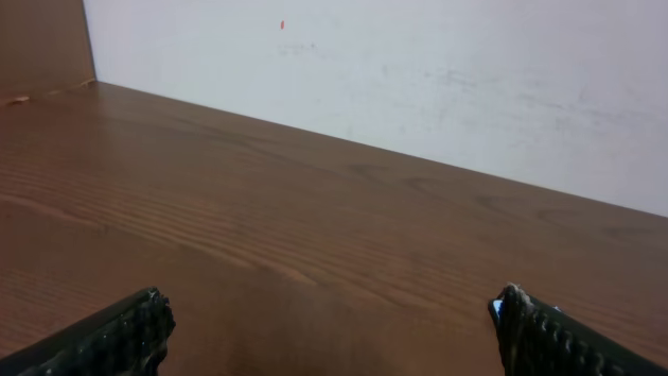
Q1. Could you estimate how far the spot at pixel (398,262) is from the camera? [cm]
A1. 37.0 cm

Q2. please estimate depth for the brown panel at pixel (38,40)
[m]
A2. 0.544 m

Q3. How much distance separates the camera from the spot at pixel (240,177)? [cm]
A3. 46.0 cm

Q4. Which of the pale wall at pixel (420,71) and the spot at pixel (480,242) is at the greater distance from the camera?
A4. the pale wall at pixel (420,71)

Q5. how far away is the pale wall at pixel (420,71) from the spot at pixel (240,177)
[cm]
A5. 32.7 cm

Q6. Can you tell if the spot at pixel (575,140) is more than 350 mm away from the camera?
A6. yes

